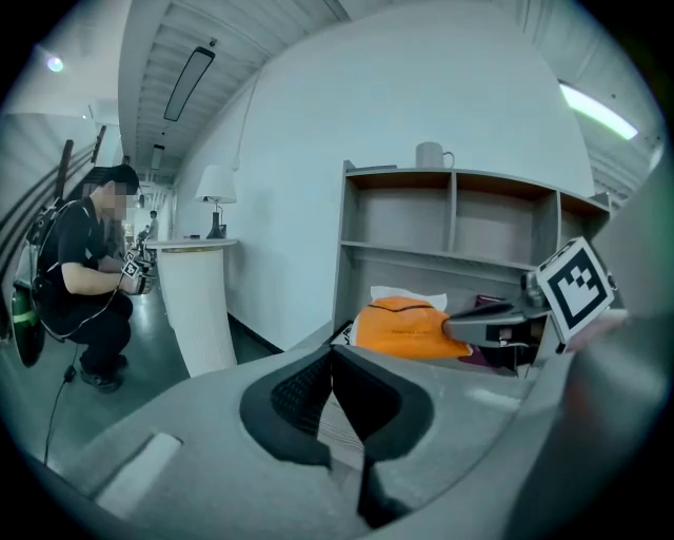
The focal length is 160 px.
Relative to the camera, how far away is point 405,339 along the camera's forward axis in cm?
18.2

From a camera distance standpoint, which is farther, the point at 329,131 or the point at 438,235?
the point at 329,131

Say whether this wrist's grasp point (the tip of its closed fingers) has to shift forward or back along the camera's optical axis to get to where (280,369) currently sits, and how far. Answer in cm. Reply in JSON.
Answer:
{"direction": "back", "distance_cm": 4.0}

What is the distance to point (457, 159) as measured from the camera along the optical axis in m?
0.385

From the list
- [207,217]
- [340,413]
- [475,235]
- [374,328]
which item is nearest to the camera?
[374,328]

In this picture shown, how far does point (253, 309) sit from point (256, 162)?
998 mm

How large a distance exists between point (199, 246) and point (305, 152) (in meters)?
0.636

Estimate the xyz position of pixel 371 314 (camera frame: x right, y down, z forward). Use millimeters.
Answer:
(48, 63, 209)

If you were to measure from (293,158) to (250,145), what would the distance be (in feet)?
1.805

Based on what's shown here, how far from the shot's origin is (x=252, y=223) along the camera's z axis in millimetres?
926

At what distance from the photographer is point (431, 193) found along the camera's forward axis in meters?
0.452

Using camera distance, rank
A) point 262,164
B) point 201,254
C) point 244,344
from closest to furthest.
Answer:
point 201,254 < point 262,164 < point 244,344

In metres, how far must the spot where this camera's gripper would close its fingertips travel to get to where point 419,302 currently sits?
0.156

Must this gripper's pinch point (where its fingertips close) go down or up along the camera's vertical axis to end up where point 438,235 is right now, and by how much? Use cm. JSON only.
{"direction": "up", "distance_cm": 16.0}

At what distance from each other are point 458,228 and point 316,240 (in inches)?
21.49

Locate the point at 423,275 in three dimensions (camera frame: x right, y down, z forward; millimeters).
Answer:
(297, 25, 497)

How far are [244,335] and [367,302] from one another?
3.482ft

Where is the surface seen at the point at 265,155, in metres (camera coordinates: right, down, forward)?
(-0.434, -0.698, 0.815)

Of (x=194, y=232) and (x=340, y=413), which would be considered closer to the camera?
(x=340, y=413)

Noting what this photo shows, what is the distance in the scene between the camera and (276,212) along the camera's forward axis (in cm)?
80.3

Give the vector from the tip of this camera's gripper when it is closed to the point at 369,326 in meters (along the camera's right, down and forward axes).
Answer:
(0.035, 0.022, 0.087)

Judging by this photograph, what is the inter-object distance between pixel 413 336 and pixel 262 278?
3.028ft

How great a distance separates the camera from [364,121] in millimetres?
512

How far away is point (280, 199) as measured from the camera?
2.554ft

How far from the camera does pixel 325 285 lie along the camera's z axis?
2.277 feet

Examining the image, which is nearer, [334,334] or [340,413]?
[340,413]

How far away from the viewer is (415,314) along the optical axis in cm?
20.0
